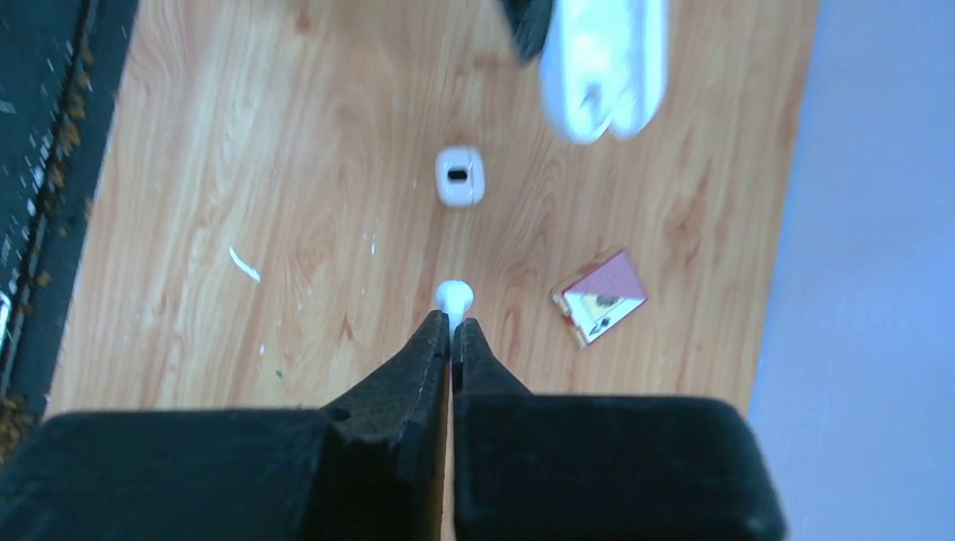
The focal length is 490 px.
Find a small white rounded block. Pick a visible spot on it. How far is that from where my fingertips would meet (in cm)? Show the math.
Where the fingertips would meet: at (453, 326), depth ≈ 14.9 cm
Small white rounded block: at (458, 163), depth ≈ 43.5 cm
Ahead = object depth − fingertip depth = 43.5 − 14.9 = 28.6 cm
Right of the fingertips ≈ -0.6 cm
Down from the fingertips ≈ -11.1 cm
Straight-line distance = √(ahead² + right² + down²) = √(28.6² + (-0.6)² + (-11.1)²) = 30.7 cm
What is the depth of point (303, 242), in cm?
41.3
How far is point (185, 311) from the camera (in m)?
0.384
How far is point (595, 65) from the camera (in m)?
0.186
